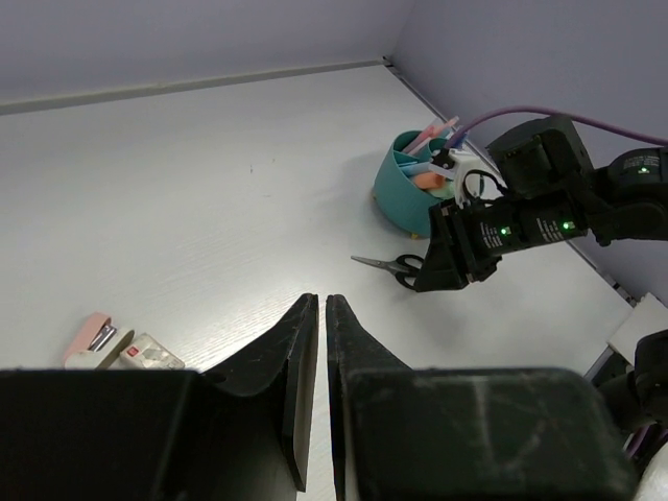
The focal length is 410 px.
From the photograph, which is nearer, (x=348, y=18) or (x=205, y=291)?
(x=205, y=291)

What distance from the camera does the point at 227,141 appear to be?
609mm

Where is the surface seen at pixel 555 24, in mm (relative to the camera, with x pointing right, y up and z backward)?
(373, 395, -688)

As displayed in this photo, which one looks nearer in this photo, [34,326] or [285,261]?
[34,326]

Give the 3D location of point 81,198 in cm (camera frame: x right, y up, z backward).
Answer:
(-30.0, 6.8, -47.6)

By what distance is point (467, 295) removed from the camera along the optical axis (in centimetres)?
58.7

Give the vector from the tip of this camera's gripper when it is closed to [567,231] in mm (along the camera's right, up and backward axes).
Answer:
(227, 41, -241)

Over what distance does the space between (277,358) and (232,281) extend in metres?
0.407

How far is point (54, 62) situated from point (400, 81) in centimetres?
63.5

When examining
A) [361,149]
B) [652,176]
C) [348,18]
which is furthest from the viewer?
[348,18]

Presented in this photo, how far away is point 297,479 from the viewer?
3.90 inches

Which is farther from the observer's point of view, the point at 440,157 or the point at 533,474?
the point at 440,157

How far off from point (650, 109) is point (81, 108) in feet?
2.776

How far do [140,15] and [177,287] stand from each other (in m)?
0.392

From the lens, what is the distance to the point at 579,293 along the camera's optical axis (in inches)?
26.41

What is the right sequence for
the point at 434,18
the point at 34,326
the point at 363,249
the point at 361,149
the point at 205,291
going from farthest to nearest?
the point at 434,18, the point at 361,149, the point at 363,249, the point at 205,291, the point at 34,326

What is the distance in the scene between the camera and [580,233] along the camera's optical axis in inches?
15.15

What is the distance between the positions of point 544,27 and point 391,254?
50.0 centimetres

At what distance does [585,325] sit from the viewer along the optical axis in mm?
632

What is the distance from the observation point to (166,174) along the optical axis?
1.761 ft

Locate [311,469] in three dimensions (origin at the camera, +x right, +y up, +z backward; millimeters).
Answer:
(-24, -204, -389)

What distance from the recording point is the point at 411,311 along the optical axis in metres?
0.538

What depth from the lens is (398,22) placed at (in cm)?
88.1

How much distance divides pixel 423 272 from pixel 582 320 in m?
0.319

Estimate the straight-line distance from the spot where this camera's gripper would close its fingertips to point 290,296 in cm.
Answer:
34.7

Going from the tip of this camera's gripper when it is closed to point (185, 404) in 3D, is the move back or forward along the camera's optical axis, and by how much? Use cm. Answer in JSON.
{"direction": "back", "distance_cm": 11.2}

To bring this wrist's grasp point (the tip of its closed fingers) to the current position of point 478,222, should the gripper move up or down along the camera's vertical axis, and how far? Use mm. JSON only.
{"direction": "up", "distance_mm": 53}
